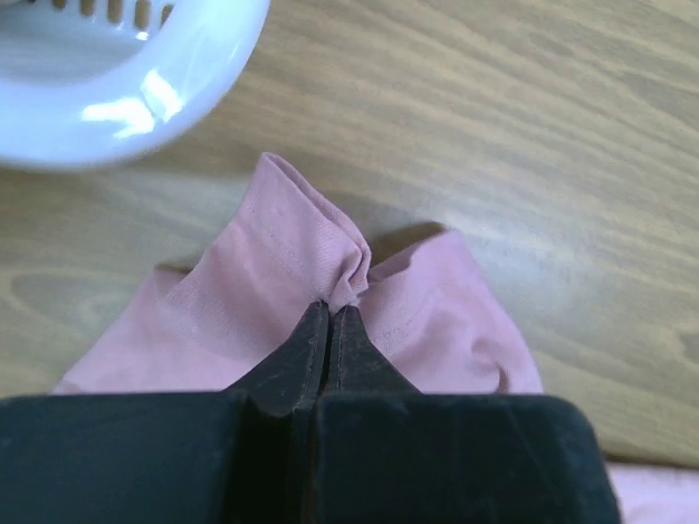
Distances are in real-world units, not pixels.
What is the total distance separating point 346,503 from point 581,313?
20.0 centimetres

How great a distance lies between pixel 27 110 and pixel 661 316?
0.24m

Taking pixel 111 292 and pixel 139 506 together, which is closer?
pixel 139 506

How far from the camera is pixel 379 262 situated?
0.19m

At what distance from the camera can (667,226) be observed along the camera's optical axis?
19.5 centimetres

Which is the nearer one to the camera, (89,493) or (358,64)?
(89,493)

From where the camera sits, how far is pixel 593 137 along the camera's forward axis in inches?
7.27

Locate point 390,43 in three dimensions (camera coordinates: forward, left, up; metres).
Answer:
(0.171, -0.016, 0.086)

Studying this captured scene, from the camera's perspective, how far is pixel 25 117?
7.2 cm

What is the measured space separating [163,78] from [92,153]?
1.8 cm

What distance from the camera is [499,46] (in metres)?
0.17

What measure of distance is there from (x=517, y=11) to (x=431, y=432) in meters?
0.19

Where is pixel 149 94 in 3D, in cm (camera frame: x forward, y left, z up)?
(7.3, 3.4, 2.8)

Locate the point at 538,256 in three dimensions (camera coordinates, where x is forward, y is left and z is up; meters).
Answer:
(0.192, -0.084, 0.002)

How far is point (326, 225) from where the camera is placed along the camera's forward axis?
145 mm

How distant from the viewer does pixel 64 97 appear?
0.07 m

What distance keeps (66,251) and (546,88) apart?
0.21 m

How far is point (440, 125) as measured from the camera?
179 mm

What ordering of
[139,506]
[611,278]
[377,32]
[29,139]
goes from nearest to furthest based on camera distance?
1. [139,506]
2. [29,139]
3. [377,32]
4. [611,278]

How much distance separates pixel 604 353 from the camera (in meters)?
0.20

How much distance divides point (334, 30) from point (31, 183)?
13.3 centimetres

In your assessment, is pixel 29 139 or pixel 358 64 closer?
pixel 29 139

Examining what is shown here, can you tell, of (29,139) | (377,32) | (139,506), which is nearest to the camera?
(139,506)
